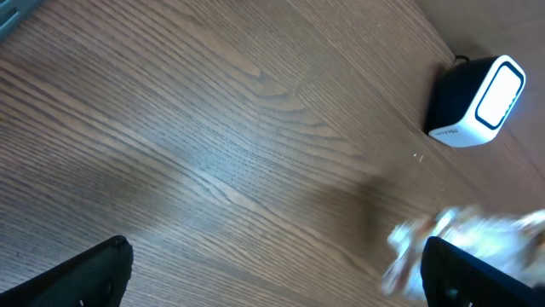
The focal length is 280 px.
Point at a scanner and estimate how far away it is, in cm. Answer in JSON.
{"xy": [475, 102], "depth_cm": 37.5}
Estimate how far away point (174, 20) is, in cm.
25.4
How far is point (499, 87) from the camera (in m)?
0.380
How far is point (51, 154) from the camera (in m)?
0.212
